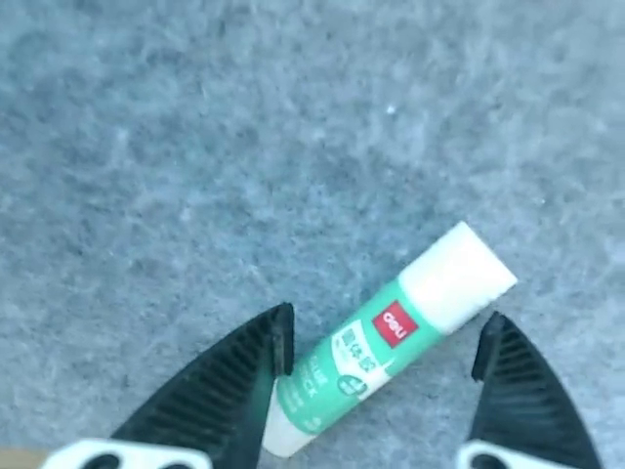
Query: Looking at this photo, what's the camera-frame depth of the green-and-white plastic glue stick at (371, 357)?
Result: 0.116 meters
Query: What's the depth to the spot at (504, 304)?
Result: 0.122 meters
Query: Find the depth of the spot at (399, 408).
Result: 0.137 meters
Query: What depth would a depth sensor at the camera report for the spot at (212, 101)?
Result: 0.114 meters
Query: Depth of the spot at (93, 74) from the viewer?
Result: 0.115 meters
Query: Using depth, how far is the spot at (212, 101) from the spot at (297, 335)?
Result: 0.071 meters
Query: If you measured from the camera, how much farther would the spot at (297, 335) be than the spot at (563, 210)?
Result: 0.021 meters
